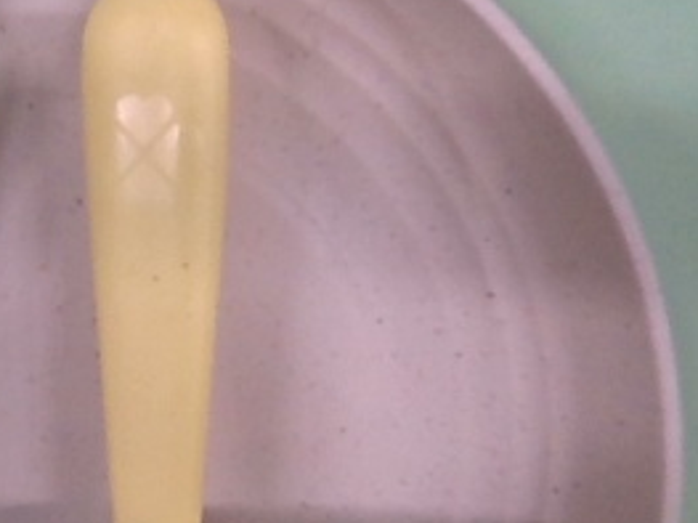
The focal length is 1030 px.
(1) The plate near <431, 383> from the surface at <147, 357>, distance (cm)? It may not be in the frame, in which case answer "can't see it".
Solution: 6.2 centimeters.
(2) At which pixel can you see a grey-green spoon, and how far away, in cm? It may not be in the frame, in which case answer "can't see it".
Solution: can't see it
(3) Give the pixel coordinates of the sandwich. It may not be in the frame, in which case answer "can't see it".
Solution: can't see it
